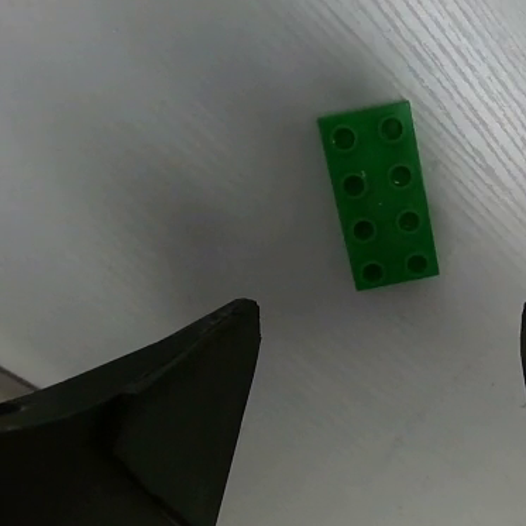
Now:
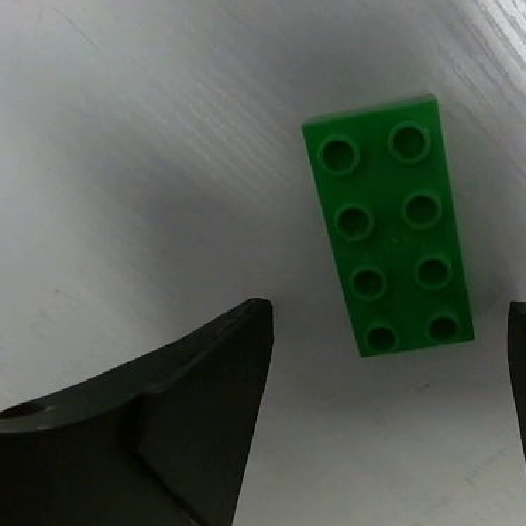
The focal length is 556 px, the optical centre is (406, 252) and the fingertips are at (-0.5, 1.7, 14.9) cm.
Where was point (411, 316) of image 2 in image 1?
[394, 255]
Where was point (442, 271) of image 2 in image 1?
[415, 220]
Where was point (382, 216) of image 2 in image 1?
[374, 182]
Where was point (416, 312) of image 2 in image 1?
[398, 251]
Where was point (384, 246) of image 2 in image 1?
[374, 203]
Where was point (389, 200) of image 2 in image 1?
[378, 170]
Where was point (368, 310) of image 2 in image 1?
[363, 251]
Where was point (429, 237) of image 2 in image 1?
[406, 196]
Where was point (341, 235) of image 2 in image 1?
[345, 196]
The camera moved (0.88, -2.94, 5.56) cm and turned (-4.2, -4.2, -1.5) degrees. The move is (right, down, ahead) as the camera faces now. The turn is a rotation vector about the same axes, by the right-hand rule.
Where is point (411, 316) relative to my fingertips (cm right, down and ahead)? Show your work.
Same point in image 1: (394, 255)
Lens distortion: small
With the camera's turn undone = (394, 255) rotated by (4.2, 4.2, 1.5) degrees = (435, 214)
Shift in y = 214 - 316 = -102 px
Pixels from centre = 214 - 252 = -38 px
Depth = (focal length * move down - pixels from centre * move ahead) / shift = (556 * (-2.94) - (-38) * 5.56) / (-102) = (-1634.64 - (-211.28)) / (-102) = -1423.36 / (-102) = 14.0 cm
Right of the camera = (x - centre x) * depth / focal length = (411 - 406) * 14.0 / 556 = 0.1 cm
Down from the camera = (y - centre y) * depth / focal length = (316 - 252) * 14.0 / 556 = 1.6 cm
From the fingertips = (right, down, depth) - fingertips = (0.1, 1.6, 14.0) - (-0.5, 1.7, 14.9) = (0.6, -0.1, -0.9) cm
Between the fingers? yes
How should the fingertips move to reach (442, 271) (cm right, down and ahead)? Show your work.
Same point in image 1: (415, 220)
Lens distortion: small
With the camera's turn undone = (415, 220) rotated by (4.2, 4.2, 1.5) degrees = (457, 179)
Shift in y = 179 - 271 = -92 px
Pixels from centre = 179 - 252 = -73 px
Depth = (focal length * move down - pixels from centre * move ahead) / shift = (556 * (-2.94) - (-73) * 5.56) / (-92) = (-1634.64 - (-405.88)) / (-92) = -1228.76 / (-92) = 13.4 cm
Right of the camera = (x - centre x) * depth / focal length = (442 - 406) * 13.4 / 556 = 0.9 cm
Down from the camera = (y - centre y) * depth / focal length = (271 - 252) * 13.4 / 556 = 0.5 cm
From the fingertips = (right, down, depth) - fingertips = (0.9, 0.5, 13.4) - (-0.5, 1.7, 14.9) = (1.4, -1.2, -1.5) cm
Between the fingers? no
